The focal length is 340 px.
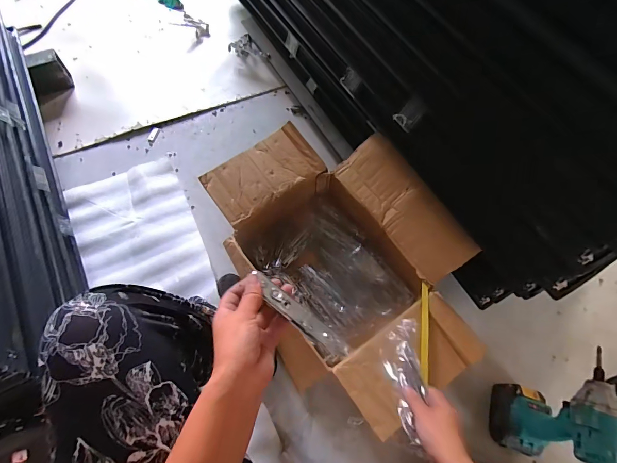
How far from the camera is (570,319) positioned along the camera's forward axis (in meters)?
0.880

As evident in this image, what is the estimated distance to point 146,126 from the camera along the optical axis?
39.31 inches

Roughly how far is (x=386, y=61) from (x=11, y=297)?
0.718m

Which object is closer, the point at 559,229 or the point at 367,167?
the point at 559,229

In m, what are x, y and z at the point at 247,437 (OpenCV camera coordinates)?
(-0.058, 0.194, 0.318)

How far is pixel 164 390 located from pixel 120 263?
60.1 cm

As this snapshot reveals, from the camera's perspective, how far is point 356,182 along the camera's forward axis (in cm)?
80.0

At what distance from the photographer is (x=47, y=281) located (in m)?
0.534

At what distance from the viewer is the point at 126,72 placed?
41.32 inches

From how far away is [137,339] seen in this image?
32.9 cm

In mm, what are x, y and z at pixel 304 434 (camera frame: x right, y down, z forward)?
(-10, 428, 717)

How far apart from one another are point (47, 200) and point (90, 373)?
0.582 meters

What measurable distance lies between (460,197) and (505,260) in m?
0.135

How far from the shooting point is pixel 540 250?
54.1cm

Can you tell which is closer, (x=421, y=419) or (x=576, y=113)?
(x=576, y=113)

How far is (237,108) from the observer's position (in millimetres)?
1052

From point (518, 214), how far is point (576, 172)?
10.6 centimetres

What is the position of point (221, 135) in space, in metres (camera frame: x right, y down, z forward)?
(-0.264, -0.290, 1.012)

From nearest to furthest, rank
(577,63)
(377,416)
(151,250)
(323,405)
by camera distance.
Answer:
1. (577,63)
2. (377,416)
3. (323,405)
4. (151,250)

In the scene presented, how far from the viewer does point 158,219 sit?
0.875 metres

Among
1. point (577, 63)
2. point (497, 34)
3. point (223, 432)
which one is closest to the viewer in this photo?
point (223, 432)

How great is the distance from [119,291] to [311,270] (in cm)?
49.3

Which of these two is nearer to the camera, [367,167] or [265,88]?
[367,167]
